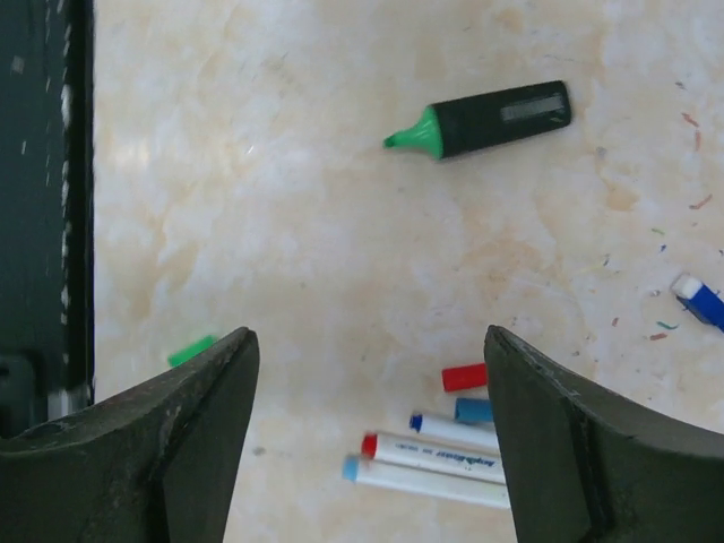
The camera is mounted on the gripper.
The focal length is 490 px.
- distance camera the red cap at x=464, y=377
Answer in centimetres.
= 25.9
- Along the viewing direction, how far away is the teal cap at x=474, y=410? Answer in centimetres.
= 26.1
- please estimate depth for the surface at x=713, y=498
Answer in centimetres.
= 4.8
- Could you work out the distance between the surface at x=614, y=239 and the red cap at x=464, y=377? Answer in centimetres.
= 11.3
